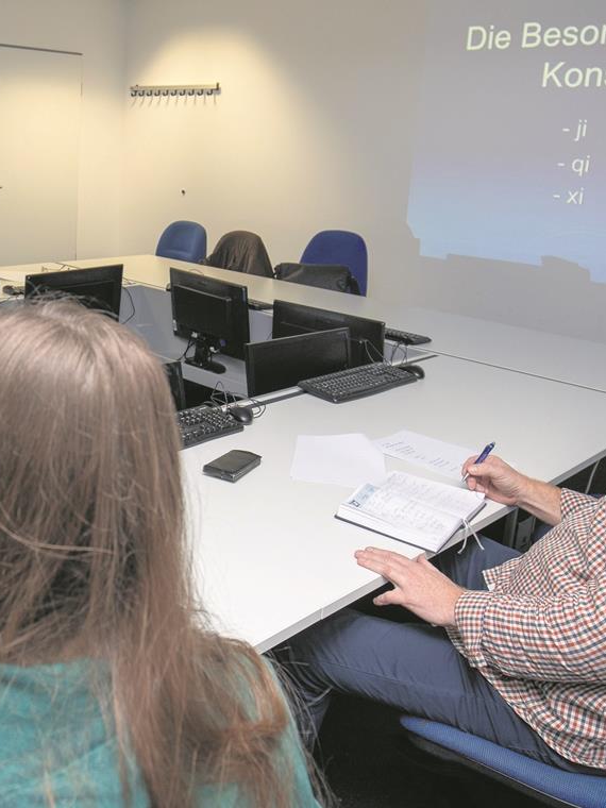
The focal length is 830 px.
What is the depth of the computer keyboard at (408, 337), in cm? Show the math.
Edges: (384, 331), (431, 342)
True size parallel to the image plane: about 19.6 cm
Size in the image = sqrt((431 - 384)^2 + (342 - 331)^2) = 48 px
Distance from the camera = focal length * true size / size in the image = 830 * 19.6 / 48 = 338.9 cm
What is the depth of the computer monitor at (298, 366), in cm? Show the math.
Edges: (245, 371), (350, 349)
True size parallel to the image plane: about 34.6 cm
Size in the image = sqrt((350 - 245)^2 + (371 - 349)^2) = 107 px
Distance from the camera = focal length * true size / size in the image = 830 * 34.6 / 107 = 268.4 cm
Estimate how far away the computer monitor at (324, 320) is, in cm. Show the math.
Edges: (272, 323), (384, 347)
True size parallel to the image plane: about 40.6 cm
Size in the image = sqrt((384 - 272)^2 + (347 - 323)^2) = 115 px
Distance from the camera = focal length * true size / size in the image = 830 * 40.6 / 115 = 293.0 cm
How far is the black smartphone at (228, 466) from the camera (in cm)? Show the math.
Edges: (211, 477), (255, 453)
True size parallel to the image plane: about 11.5 cm
Size in the image = sqrt((255 - 211)^2 + (477 - 453)^2) = 50 px
Distance from the camera = focal length * true size / size in the image = 830 * 11.5 / 50 = 190.9 cm
